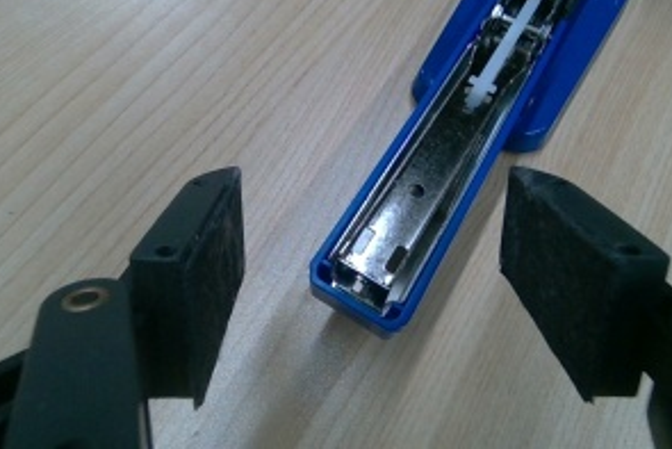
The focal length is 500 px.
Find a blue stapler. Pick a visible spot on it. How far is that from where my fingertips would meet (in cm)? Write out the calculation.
Where the fingertips would meet: at (366, 208), depth: about 11.4 cm
Blue stapler: at (538, 7), depth: about 16.0 cm
Forward = object depth - fingertip depth = 16.0 - 11.4 = 4.6 cm
Right of the fingertips: about 6.0 cm
Down from the fingertips: about -6.2 cm
Total distance = sqrt(forward^2 + right^2 + down^2) = sqrt(4.6^2 + 6.0^2 + (-6.2)^2) = 9.8 cm
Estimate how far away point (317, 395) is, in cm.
13.3
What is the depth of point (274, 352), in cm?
13.9
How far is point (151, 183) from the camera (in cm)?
16.4
